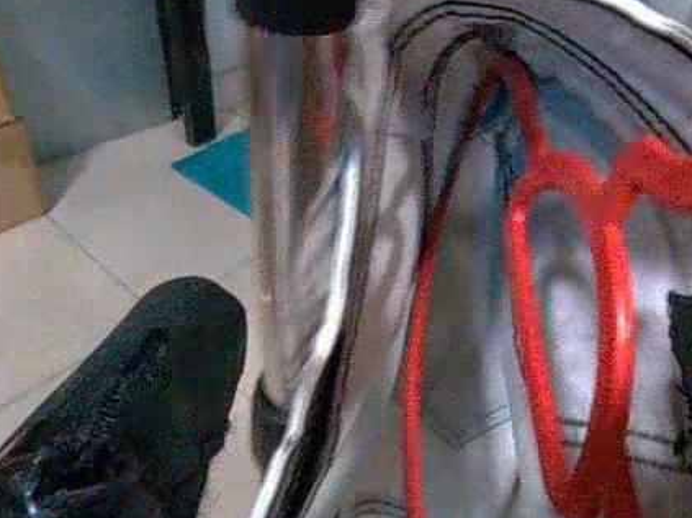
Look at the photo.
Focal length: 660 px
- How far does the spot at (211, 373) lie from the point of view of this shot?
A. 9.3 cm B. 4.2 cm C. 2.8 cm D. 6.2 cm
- A
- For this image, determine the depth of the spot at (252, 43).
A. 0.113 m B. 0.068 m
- A
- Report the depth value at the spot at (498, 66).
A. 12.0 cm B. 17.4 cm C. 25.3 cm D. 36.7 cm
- B
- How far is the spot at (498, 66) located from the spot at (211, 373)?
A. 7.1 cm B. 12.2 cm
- B
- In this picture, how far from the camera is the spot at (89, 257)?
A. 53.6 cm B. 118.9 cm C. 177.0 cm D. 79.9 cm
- B
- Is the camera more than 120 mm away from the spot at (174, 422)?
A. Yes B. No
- B
